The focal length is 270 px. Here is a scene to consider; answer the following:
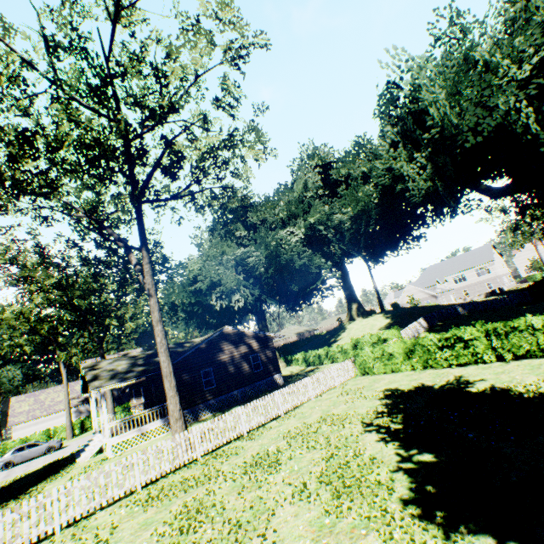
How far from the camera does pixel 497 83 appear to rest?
1576 cm

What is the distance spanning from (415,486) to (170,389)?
1151cm

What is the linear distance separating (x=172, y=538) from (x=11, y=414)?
55.9 metres

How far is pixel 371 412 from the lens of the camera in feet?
38.7

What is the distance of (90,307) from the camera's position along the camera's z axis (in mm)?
40031

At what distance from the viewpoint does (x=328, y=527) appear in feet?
18.9

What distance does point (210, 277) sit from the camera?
106 feet

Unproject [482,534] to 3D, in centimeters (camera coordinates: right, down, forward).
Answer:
(352, 438, 455)

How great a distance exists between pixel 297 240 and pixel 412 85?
1865cm

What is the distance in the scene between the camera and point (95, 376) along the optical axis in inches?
784

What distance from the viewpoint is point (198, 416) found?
2334 cm

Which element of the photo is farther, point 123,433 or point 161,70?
point 123,433

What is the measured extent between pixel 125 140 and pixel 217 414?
65.0 ft

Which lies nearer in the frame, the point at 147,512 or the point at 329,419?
the point at 147,512

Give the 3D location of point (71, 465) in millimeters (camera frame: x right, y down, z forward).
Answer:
(-13879, 13408, 18859)

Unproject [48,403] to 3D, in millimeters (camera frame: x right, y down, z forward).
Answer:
(-38341, 22481, 46562)

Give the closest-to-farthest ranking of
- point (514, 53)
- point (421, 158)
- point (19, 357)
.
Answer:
point (514, 53), point (421, 158), point (19, 357)

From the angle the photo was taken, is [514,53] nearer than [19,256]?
Yes

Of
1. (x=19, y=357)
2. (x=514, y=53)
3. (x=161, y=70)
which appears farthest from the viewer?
(x=19, y=357)

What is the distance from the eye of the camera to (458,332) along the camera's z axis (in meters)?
15.1

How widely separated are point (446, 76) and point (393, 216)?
18200 mm

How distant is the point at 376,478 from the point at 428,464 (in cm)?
135

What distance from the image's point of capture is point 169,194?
19.3 meters
